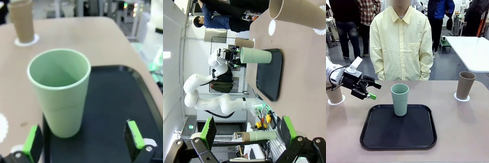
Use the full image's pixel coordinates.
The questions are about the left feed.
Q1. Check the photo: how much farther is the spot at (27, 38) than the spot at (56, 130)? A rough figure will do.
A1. About 265 mm.

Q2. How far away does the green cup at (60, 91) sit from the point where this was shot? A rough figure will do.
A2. About 179 mm.

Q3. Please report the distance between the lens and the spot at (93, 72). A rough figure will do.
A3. About 426 mm.

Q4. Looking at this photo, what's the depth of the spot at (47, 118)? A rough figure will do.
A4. About 249 mm.

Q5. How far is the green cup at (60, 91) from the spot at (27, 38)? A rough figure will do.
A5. About 429 mm.

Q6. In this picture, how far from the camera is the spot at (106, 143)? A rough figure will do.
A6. About 283 mm.

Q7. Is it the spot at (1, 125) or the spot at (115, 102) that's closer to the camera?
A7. The spot at (1, 125).

